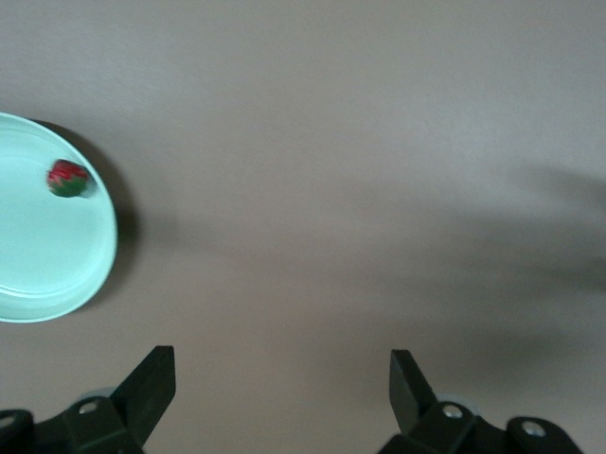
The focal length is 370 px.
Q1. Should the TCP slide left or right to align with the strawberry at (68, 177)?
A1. The answer is left.

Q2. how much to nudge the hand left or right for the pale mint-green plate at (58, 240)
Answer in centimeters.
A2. 23.3 cm left, approximately.

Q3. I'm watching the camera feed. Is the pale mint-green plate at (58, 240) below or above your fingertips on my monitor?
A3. In the 2D image, the pale mint-green plate at (58, 240) is above the fingertips.

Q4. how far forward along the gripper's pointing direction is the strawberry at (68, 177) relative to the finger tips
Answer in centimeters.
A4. Roughly 16.4 cm.

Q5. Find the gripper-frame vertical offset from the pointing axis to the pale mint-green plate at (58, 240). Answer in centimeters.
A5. Shift 3.6 cm up.

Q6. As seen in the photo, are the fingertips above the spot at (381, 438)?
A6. Yes.

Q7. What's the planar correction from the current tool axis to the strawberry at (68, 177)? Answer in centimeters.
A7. Go 19.9 cm left and 9.6 cm up.

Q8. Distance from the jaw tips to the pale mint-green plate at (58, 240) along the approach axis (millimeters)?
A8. About 196 mm.

